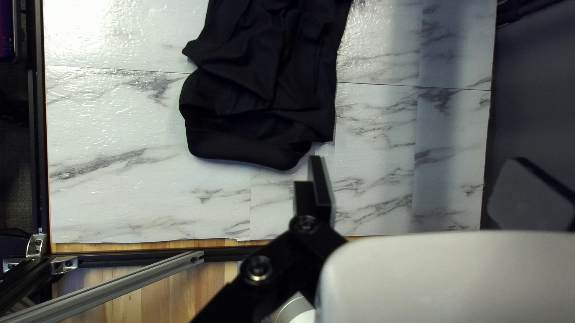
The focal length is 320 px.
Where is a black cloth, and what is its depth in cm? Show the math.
Location: (258, 94)
Edges: (197, 69), (335, 87)
Apparent size = √((335 - 197)² + (87 - 69)²) = 139 px
True size ≈ 22.8 cm
Depth = focal length × true size / apparent size = 320 × 22.8 / 139 = 52.5 cm
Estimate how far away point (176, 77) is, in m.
0.499
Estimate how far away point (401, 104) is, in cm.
58.2
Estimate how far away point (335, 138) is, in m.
0.561
